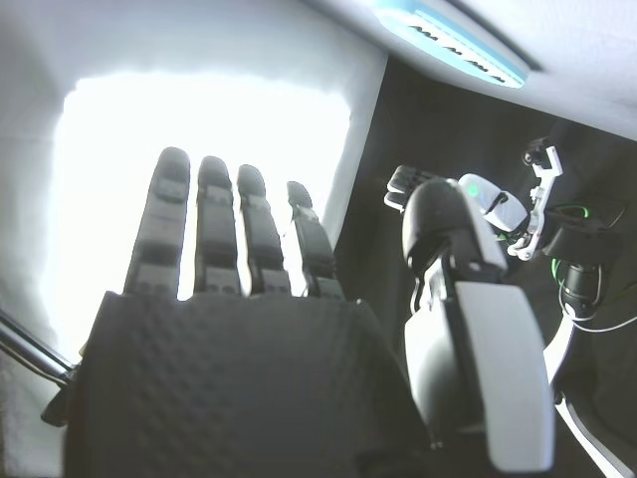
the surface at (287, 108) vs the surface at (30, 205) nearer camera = The surface at (30, 205).
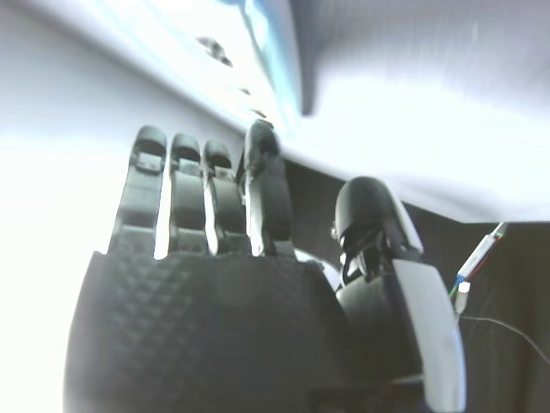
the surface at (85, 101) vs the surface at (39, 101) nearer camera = The surface at (39, 101).
